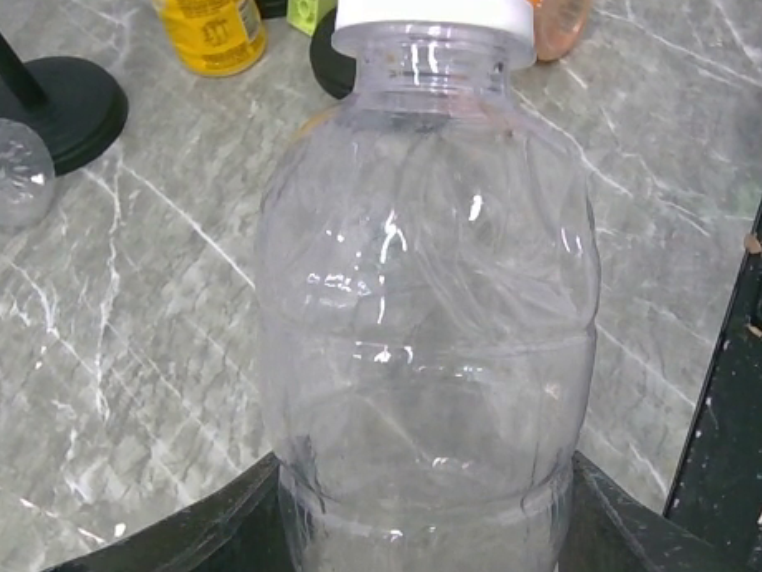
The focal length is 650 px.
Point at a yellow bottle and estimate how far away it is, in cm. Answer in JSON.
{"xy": [209, 19], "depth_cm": 44.1}
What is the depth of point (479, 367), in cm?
9.4
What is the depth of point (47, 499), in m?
0.34
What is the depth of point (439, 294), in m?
0.09
